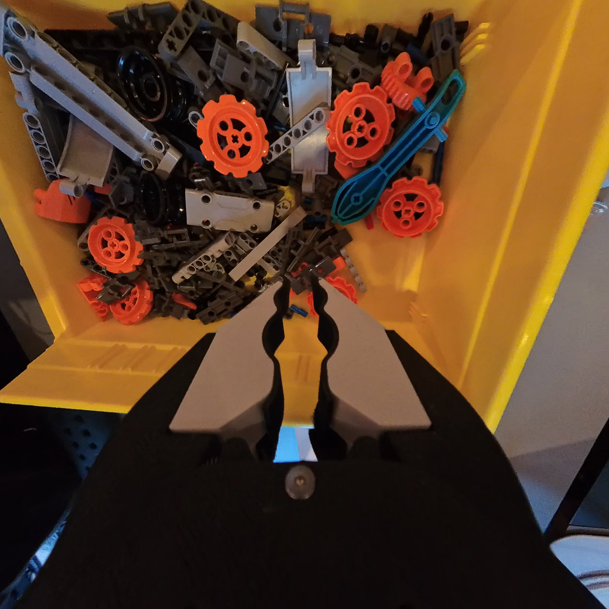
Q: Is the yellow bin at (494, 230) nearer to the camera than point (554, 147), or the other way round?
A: It's point (554, 147).
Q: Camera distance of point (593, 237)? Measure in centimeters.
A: Around 17.6 centimeters.
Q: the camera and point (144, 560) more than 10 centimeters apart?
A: nope
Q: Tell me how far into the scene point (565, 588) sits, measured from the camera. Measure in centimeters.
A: Around 4.1 centimeters.
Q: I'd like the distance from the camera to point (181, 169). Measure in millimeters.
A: That's 171 millimeters.
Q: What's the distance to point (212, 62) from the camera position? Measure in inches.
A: Estimated at 5.1 inches.
